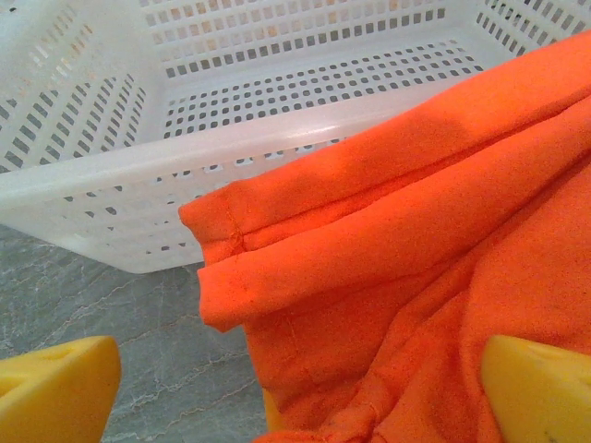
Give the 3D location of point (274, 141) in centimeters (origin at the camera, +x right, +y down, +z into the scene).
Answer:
(-0.7, -2.1, 10.0)

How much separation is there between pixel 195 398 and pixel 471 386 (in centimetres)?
11.9

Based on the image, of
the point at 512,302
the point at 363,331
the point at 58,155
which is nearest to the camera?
the point at 512,302

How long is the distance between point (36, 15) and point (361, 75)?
0.22 metres

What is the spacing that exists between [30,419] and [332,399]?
8.7 centimetres

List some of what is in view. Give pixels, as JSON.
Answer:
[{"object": "orange shorts", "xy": [397, 269]}]

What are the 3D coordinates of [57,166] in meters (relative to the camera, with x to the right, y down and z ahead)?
(-0.070, -0.015, 0.104)

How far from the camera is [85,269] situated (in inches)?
8.52

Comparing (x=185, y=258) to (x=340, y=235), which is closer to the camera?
(x=340, y=235)

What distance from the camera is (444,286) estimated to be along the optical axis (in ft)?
0.36

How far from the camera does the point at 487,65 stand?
281 millimetres

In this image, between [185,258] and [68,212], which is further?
[185,258]

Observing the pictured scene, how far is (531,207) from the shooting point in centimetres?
9.9

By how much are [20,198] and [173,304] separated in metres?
0.10

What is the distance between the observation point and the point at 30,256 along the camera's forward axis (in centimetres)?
23.0

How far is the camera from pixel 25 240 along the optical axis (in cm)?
24.1

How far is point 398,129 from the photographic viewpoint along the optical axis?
94mm

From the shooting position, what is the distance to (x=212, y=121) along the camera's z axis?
28.3cm
